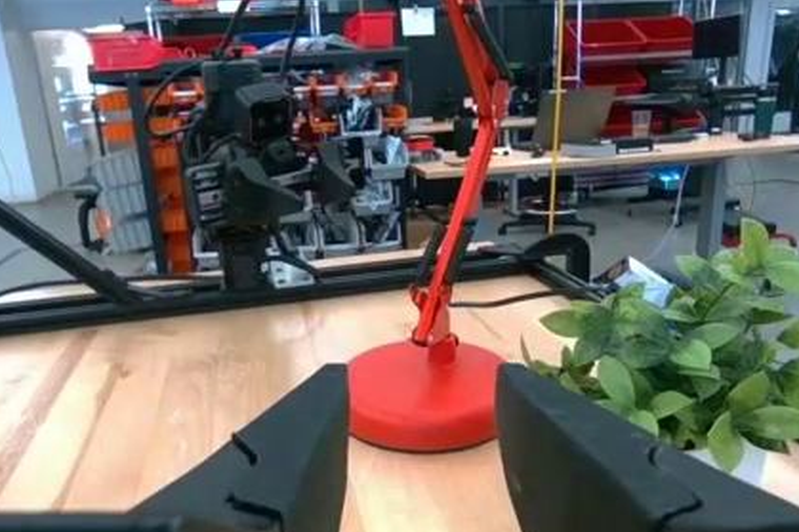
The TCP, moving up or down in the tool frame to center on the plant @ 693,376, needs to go 8.3 centimetres down.
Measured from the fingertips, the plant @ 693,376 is 22.2 centimetres away.
